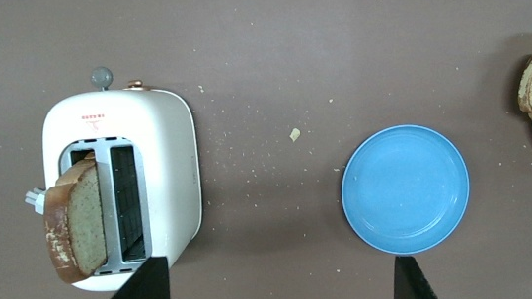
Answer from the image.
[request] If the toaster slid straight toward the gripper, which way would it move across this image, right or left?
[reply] right
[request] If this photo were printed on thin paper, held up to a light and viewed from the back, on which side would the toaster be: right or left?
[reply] right
